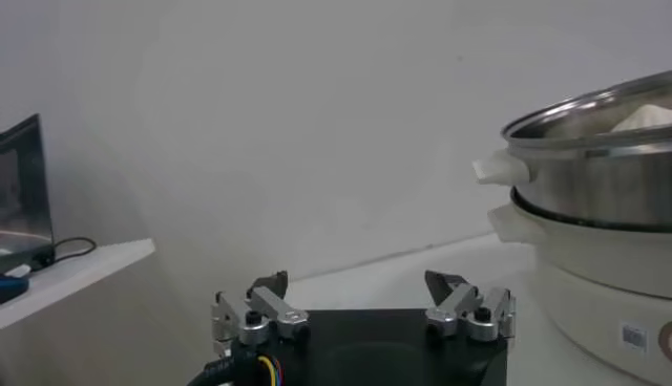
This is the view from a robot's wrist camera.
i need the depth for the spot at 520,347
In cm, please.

About 36.3 centimeters

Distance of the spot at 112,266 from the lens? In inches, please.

About 17.0 inches

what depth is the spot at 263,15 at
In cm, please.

About 62.7 centimeters

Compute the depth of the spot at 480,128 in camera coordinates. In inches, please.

About 24.2 inches

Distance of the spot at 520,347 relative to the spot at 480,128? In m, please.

About 0.383 meters

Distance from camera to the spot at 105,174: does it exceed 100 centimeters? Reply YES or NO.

NO

